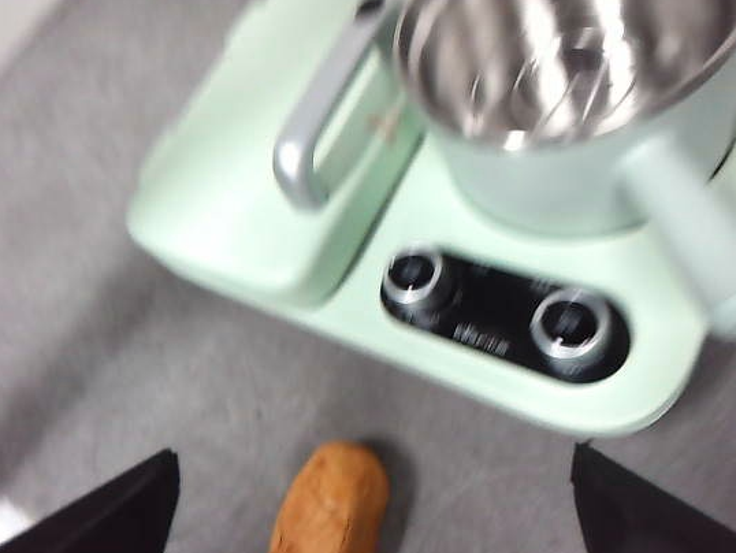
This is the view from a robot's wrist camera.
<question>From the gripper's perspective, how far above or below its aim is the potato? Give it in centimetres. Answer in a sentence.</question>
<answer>The up/down move of the end effector in its own frame that lines it up with the potato is 14.4 centimetres down.</answer>
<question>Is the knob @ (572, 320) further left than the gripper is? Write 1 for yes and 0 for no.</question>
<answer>0</answer>
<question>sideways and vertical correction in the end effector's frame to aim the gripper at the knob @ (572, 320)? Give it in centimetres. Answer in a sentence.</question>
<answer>To line the gripper up with the knob @ (572, 320) in its own frame, it should move 9.0 centimetres right and 3.1 centimetres down.</answer>
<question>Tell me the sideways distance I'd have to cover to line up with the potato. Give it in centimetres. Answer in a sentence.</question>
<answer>The left/right displacement of the potato relative to the tool tip is 2.6 centimetres left.</answer>
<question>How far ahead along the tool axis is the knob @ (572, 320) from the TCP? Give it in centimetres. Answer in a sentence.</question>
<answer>Measured along the approach axis, the fingertips are short of the knob @ (572, 320) by 16.0 centimetres.</answer>
